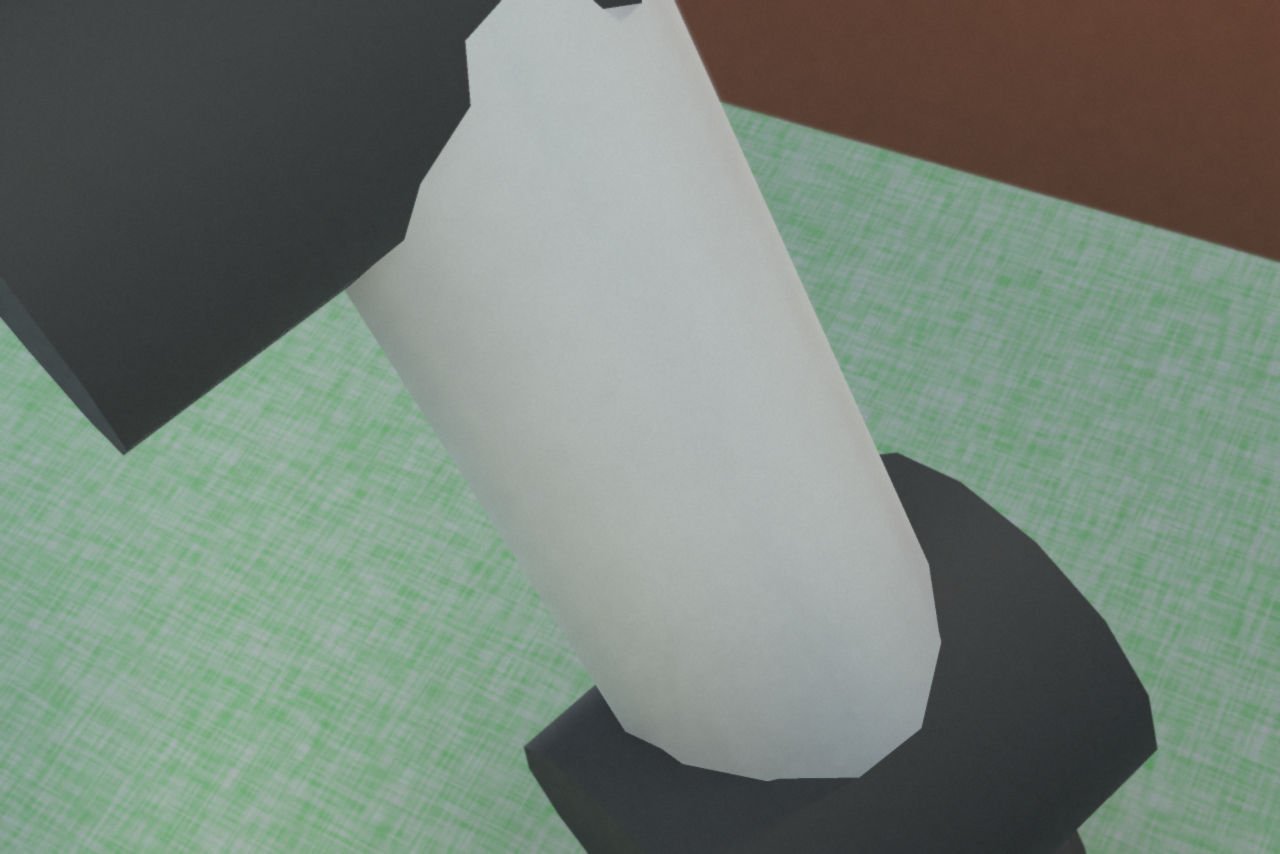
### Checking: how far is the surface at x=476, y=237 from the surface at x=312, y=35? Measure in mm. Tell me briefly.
Just about 43 mm.

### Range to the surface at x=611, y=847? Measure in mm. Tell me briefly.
364 mm.

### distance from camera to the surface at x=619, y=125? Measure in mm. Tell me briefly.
About 262 mm.

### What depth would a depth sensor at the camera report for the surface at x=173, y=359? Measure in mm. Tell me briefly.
I'd estimate 243 mm.

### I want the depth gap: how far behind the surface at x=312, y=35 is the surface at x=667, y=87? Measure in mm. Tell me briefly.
Around 38 mm, I think.

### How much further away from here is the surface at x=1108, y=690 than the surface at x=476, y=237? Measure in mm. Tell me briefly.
My estimate is 90 mm.

